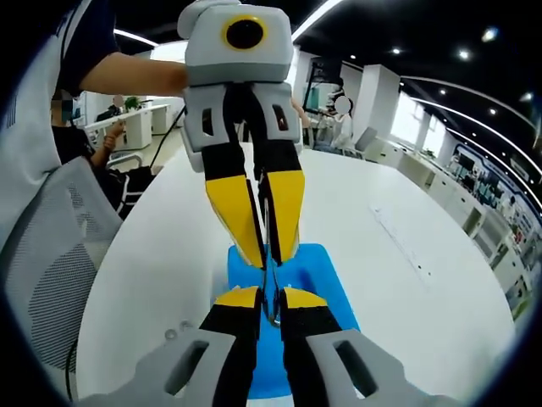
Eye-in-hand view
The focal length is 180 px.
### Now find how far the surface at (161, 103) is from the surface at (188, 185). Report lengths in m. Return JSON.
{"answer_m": 4.66}

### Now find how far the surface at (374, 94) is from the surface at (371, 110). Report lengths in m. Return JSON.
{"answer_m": 0.42}

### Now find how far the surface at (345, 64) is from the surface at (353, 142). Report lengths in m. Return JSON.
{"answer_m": 3.04}

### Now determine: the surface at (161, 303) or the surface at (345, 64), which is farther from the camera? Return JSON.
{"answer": "surface at (345, 64)"}

